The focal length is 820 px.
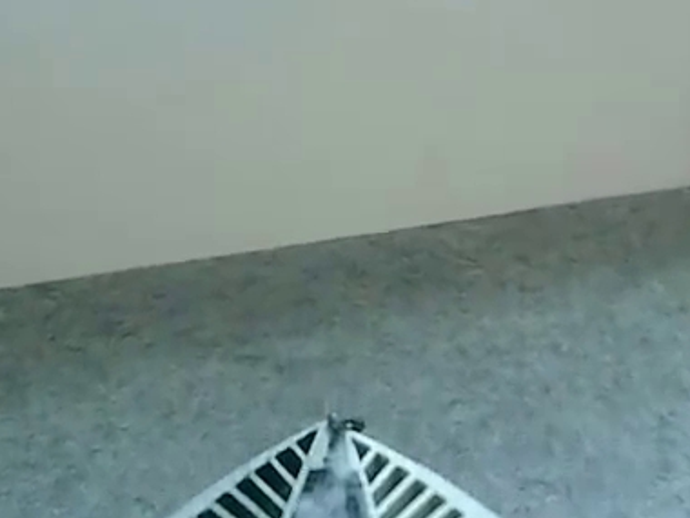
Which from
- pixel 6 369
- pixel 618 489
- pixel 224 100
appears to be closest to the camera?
pixel 618 489

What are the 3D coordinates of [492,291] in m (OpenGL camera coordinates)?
(0.094, -0.021, -0.521)

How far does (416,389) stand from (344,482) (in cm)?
31.1

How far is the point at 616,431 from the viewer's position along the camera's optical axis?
0.40 meters

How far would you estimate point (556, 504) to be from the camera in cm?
35.6

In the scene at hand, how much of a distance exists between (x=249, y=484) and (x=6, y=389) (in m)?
0.34

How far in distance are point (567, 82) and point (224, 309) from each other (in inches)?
10.88

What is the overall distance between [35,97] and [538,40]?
0.31 m

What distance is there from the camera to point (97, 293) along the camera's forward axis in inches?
19.79

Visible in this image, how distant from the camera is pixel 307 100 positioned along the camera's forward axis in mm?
511

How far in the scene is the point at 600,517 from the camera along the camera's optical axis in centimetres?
35.0

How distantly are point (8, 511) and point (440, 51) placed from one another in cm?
35.8

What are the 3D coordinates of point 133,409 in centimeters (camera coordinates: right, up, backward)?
(-10.5, -7.5, -40.6)

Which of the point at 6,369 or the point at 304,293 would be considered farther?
the point at 304,293

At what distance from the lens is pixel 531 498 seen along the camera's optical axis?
35.8cm

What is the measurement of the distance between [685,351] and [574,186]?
0.17m

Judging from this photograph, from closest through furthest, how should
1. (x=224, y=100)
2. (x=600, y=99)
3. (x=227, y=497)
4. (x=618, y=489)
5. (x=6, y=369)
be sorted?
(x=227, y=497) → (x=618, y=489) → (x=6, y=369) → (x=224, y=100) → (x=600, y=99)

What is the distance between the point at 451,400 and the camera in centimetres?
42.0

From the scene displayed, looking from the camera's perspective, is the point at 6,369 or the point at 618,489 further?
the point at 6,369

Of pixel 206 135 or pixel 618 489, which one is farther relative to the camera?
pixel 206 135

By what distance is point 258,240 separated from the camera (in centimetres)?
54.7

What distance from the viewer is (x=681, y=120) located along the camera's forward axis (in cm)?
60.6

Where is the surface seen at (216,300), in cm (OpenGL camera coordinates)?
(-7.8, -2.5, -50.1)
